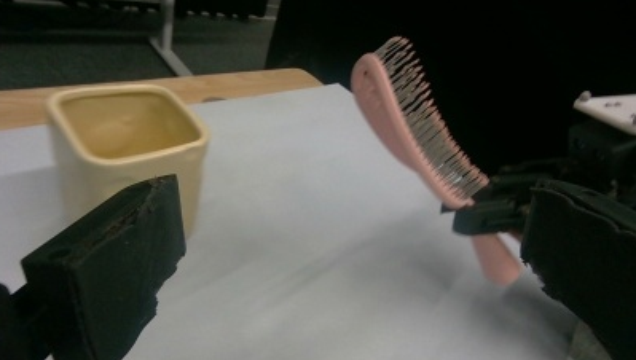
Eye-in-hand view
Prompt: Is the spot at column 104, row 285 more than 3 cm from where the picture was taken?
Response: Yes

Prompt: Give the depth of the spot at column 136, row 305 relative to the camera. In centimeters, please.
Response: 7.2 cm

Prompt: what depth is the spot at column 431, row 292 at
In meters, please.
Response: 0.352 m

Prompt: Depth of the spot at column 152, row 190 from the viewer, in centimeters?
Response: 7.8 cm

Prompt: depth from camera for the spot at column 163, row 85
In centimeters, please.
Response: 50.1 cm

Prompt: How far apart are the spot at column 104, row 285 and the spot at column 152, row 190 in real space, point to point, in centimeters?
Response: 2.3 cm

